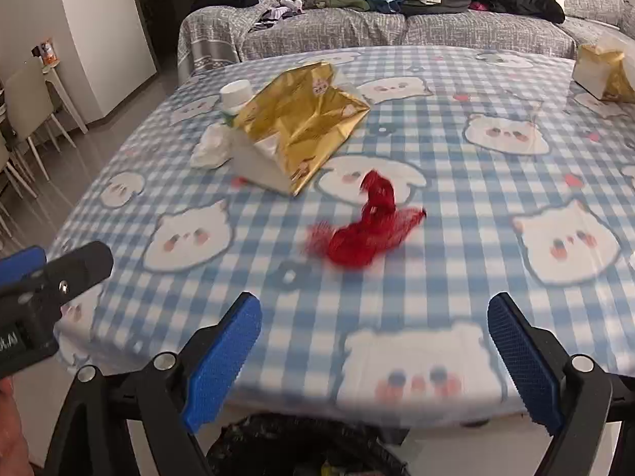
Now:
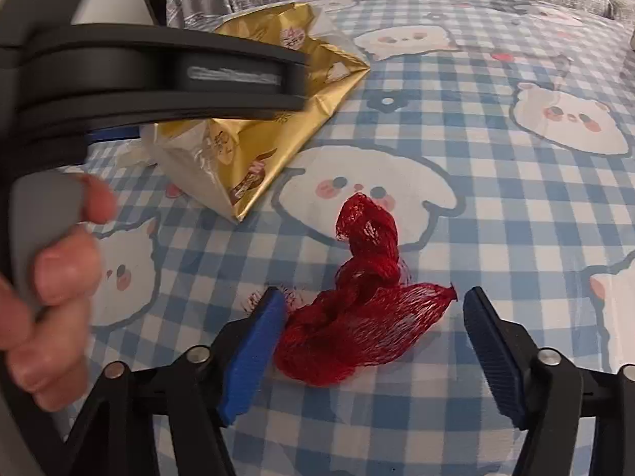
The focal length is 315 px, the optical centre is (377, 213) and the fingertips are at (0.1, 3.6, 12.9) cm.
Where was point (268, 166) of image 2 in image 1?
[310, 165]
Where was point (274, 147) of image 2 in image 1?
[313, 155]
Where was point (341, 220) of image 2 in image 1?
[363, 183]
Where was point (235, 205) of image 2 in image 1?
[292, 186]
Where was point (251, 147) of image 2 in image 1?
[297, 155]
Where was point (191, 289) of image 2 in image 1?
[261, 235]
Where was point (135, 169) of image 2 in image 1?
[199, 171]
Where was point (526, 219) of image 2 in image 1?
[469, 190]
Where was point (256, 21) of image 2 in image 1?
[297, 74]
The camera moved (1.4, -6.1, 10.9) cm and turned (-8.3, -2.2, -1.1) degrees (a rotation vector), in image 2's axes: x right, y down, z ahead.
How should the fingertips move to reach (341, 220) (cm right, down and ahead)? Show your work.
Same point in image 1: (363, 183)
Lens distortion: small
Without the rotation = (363, 183) rotated by (8.3, 2.2, 1.1) degrees = (376, 136)
Shift in y = 136 - 220 = -84 px
Pixels from centre = 136 - 213 = -77 px
Depth = (focal length * move down - pixels from centre * move ahead) / shift = (315 * (-6.1) - (-77) * 10.9) / (-84) = (-1921.5 - (-839.3)) / (-84) = -1082.2 / (-84) = 12.9 cm
Right of the camera = (x - centre x) * depth / focal length = (341 - 377) * 12.9 / 315 = -1.5 cm
Down from the camera = (y - centre y) * depth / focal length = (220 - 213) * 12.9 / 315 = 0.3 cm
From the fingertips = (right, down, depth) - fingertips = (-1.5, 0.3, 12.9) - (0.1, 3.6, 12.9) = (-1.6, -3.3, 0.0) cm
Between the fingers? no
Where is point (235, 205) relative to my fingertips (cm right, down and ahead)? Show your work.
Same point in image 1: (292, 186)
Lens distortion: too large to triangulate
Depth: about 16.0 cm
Right of the camera: about -7.8 cm
Down from the camera: about -0.5 cm
From the fingertips = (right, down, depth) - fingertips = (-7.8, -0.5, 16.0) - (0.1, 3.6, 12.9) = (-7.9, -4.1, 3.1) cm
Between the fingers? no
